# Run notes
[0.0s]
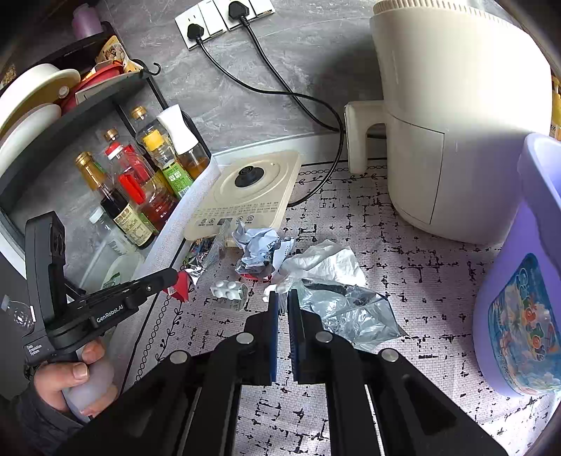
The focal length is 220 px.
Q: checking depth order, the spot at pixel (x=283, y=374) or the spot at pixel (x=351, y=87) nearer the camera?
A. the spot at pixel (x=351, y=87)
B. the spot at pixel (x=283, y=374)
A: B.
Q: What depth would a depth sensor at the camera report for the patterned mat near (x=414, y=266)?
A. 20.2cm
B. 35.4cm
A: A.
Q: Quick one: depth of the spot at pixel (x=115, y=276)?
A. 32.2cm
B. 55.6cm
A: A.
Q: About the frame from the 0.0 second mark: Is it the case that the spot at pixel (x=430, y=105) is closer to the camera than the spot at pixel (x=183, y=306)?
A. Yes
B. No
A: A.
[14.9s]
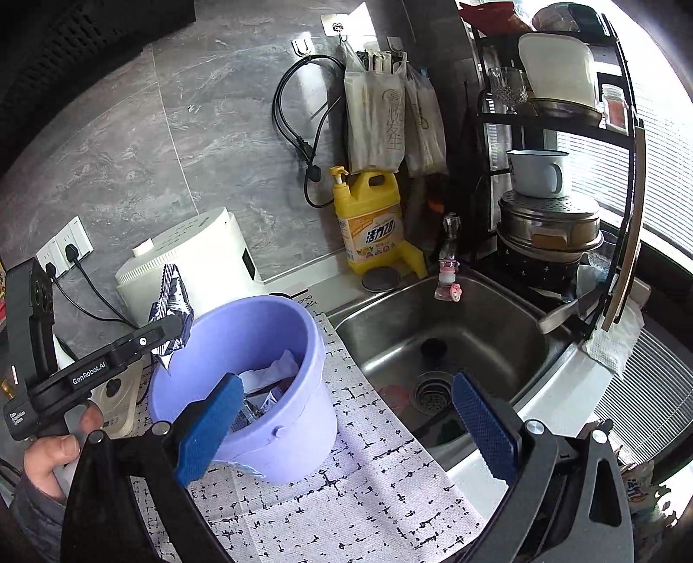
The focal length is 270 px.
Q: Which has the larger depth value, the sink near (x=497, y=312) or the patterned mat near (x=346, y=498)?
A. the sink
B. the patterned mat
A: A.
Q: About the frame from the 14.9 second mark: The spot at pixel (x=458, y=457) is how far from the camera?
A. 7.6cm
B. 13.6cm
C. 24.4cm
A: C.
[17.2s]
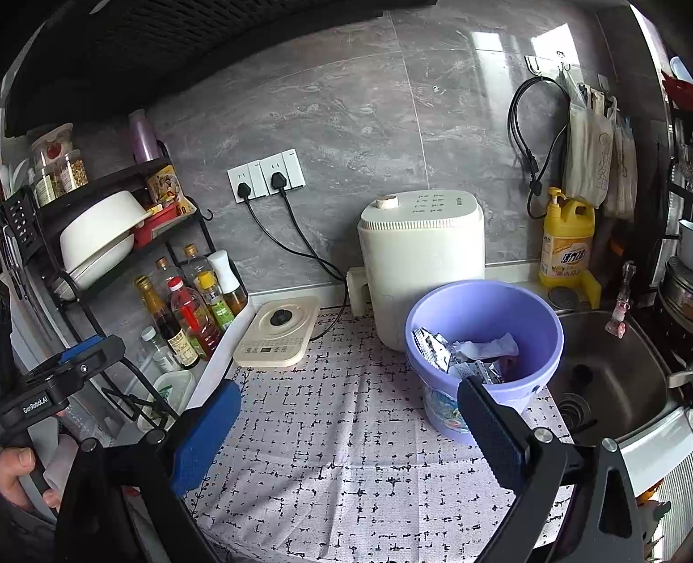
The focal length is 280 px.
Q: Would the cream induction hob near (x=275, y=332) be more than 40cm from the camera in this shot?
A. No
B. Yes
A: B.
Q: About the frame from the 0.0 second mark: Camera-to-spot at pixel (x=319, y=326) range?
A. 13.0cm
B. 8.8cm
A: B.
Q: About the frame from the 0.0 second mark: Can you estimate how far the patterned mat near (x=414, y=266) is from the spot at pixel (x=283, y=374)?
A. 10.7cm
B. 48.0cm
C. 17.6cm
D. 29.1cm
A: C.
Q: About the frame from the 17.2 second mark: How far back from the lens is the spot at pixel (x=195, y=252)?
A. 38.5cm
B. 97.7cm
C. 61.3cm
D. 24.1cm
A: C.
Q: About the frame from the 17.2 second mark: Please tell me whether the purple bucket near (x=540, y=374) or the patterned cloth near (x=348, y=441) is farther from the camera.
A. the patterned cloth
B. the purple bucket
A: A.
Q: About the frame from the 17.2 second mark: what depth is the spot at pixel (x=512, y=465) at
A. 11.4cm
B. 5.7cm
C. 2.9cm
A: B.
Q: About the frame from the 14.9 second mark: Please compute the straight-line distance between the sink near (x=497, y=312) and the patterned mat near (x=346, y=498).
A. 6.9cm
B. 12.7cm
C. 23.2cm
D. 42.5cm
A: D.
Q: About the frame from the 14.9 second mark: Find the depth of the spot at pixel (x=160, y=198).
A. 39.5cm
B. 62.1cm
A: A.
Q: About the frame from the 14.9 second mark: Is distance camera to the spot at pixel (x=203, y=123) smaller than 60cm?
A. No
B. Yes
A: B.
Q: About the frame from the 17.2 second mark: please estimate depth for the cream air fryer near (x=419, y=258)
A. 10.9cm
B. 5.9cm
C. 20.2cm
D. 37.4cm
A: D.
